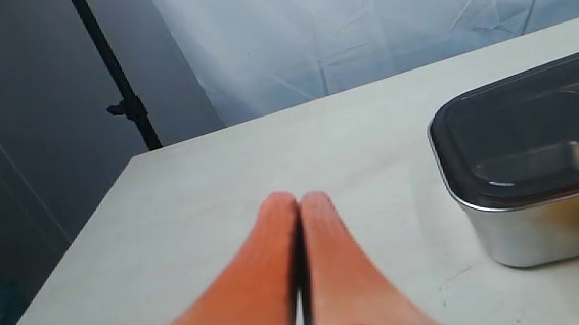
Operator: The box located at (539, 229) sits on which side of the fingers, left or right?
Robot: Right
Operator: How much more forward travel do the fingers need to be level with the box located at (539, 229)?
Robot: 0.167 m
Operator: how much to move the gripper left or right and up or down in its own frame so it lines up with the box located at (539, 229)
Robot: Right 0.152 m, then down 0.116 m
